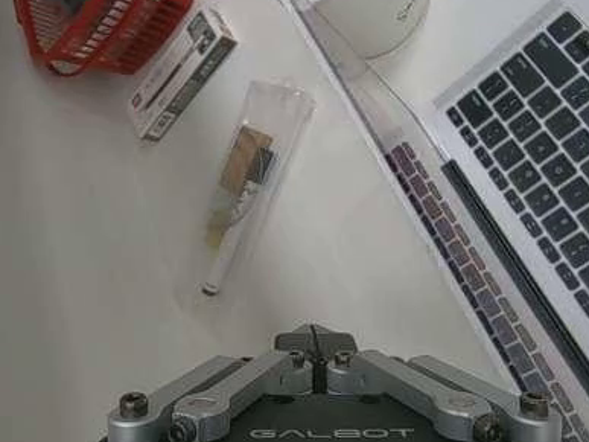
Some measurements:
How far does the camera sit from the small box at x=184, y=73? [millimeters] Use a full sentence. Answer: The distance from the camera to the small box at x=184, y=73 is 615 mm.
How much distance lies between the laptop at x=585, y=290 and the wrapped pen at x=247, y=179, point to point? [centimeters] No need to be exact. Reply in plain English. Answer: Straight-line distance, the laptop at x=585, y=290 to the wrapped pen at x=247, y=179: 29 cm.
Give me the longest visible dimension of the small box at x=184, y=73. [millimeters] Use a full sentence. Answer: The overall length of the small box at x=184, y=73 works out to 152 mm.
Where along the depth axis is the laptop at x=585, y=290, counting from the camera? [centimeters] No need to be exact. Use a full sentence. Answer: From the viewpoint of this photo, the laptop at x=585, y=290 is 35 cm away.
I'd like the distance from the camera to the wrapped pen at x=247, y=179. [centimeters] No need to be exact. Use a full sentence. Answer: The distance between the lens and the wrapped pen at x=247, y=179 is 54 cm.
